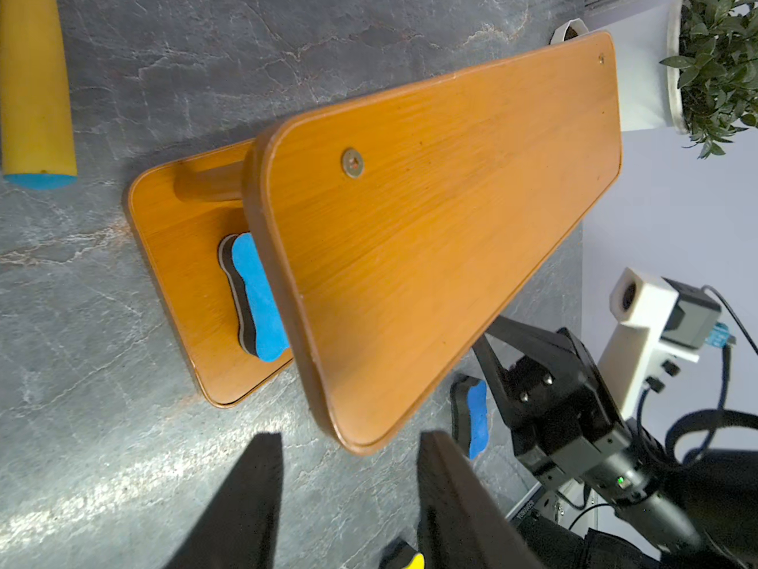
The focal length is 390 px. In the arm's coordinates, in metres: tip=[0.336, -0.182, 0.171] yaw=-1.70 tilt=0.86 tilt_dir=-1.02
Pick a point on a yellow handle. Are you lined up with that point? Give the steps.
Yellow handle: pixel (35, 107)
Where the gripper would land if lowered straight down: (305, 430)
Gap right in the picture: about -0.053 m
Gap up in the picture: about 0.101 m
Picture right, in the arm's axes = (cos(yaw), sin(yaw)) = (cos(-1.70), sin(-1.70)) = (-0.129, -0.992)
Picture up, in the arm's axes = (-sin(yaw), cos(yaw)) = (0.992, -0.129)
Move = gap right * picture right + gap up * picture up = -0.053 * (-0.129, -0.992) + 0.101 * (0.992, -0.129) = (0.107, 0.040) m
Target = tip + move = (0.336, -0.182) + (0.107, 0.040) = (0.443, -0.142) m
Length of the move = sqrt(0.107^2 + 0.040^2) = 0.114 m
Lined up (within 0.02 m)? 0.114 >= 0.02, so no
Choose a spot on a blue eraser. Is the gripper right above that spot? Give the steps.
Blue eraser: pixel (265, 342)
Where the gripper would land if lowered straight down: (305, 430)
Gap right in the picture: about 0.049 m, after correcting for the viewing angle (in raw pixels, the point is left of the landing spot)
Gap up in the picture: about -0.003 m
Picture right, in the arm's axes = (cos(yaw), sin(yaw)) = (cos(-1.70), sin(-1.70)) = (-0.129, -0.992)
Picture up, in the arm's axes = (-sin(yaw), cos(yaw)) = (0.992, -0.129)
Move = gap right * picture right + gap up * picture up = 0.049 * (-0.129, -0.992) + (-0.003) * (0.992, -0.129) = (-0.009, -0.048) m
Target = tip + move = (0.336, -0.182) + (-0.009, -0.048) = (0.327, -0.230) m
Length of the move = sqrt((-0.009)^2 + (-0.048)^2) = 0.049 m
Lined up (within 0.02 m)? 0.049 >= 0.02, so no
